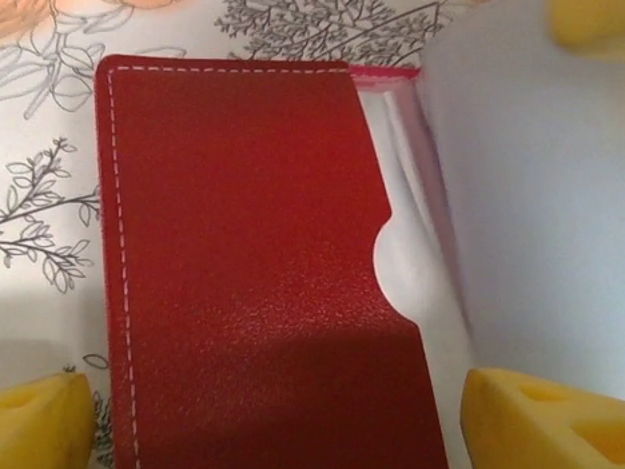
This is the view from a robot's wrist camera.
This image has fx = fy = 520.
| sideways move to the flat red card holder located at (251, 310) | 0.5cm left |
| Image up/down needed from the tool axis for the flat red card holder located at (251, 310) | up |
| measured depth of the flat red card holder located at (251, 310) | 9.7cm |
